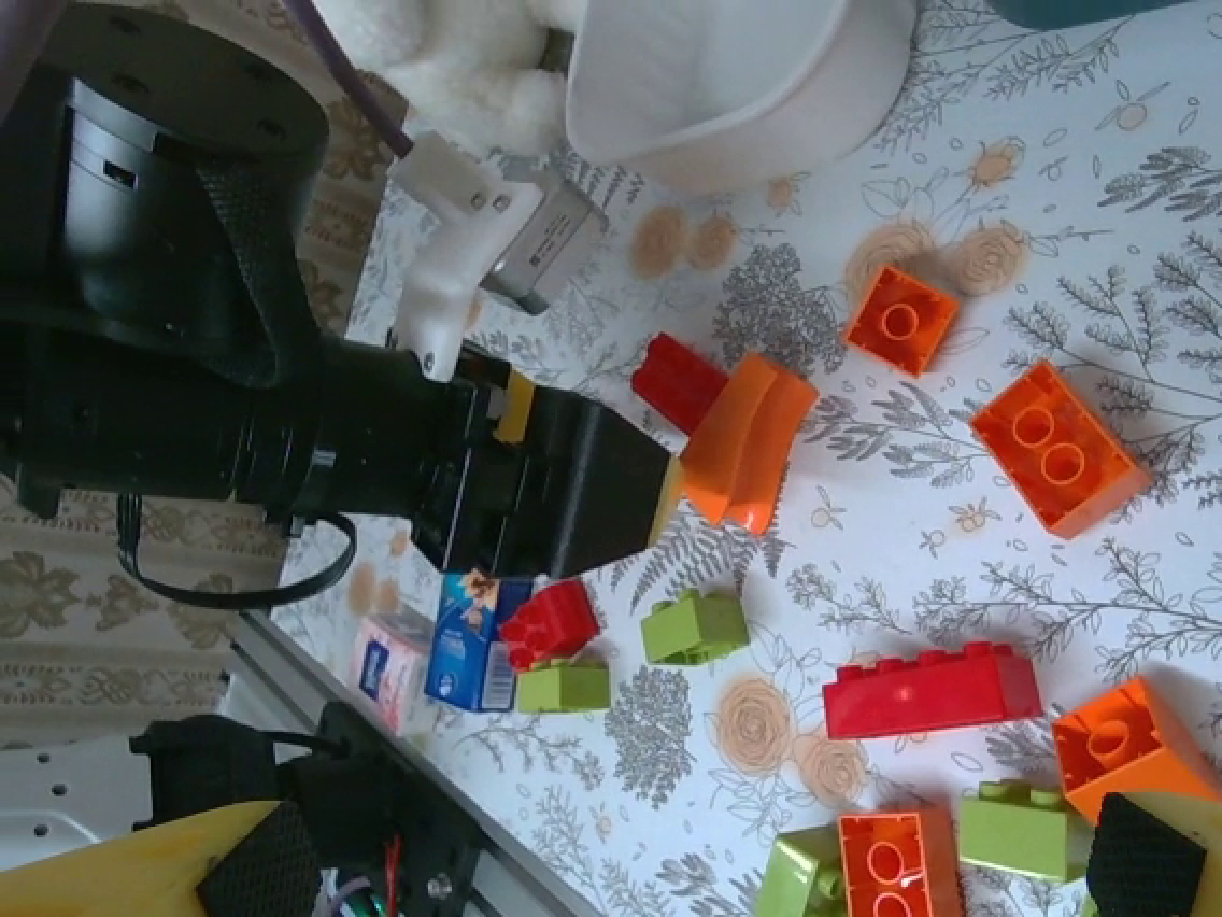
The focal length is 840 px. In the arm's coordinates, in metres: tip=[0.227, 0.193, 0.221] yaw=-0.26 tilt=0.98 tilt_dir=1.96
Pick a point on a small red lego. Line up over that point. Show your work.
Small red lego: at (939, 689)
Spot straight below the gripper: (1181, 779)
Error right in the image ≈ -0.056 m
Error up in the image ≈ 0.029 m
Image right, in the arm's axes = (cos(yaw), sin(yaw)) = (cos(-0.26), sin(-0.26)) = (0.966, -0.257)
Image up, in the arm's axes = (-sin(yaw), cos(yaw)) = (0.257, 0.966)
Move = error right × image right + error up × image up = -0.056 × (0.966, -0.257) + 0.029 × (0.257, 0.966) = (-0.047, 0.042) m
Target = tip + move = (0.227, 0.193) + (-0.047, 0.042) = (0.180, 0.235) m
Distance to move = √((-0.047)² + 0.042²) = 0.063 m
Already lined up (within 0.02 m)? 0.063 ≥ 0.02, so no
